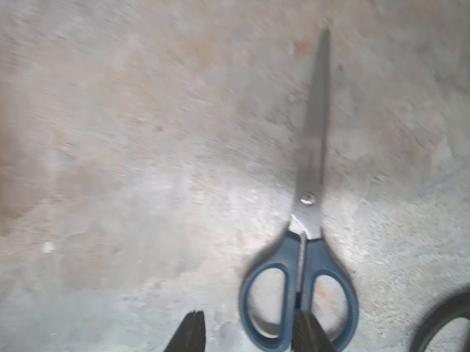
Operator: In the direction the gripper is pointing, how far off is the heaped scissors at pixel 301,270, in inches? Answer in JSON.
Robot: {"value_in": 2.1}
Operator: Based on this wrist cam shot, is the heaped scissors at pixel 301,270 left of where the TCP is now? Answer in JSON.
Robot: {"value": false}
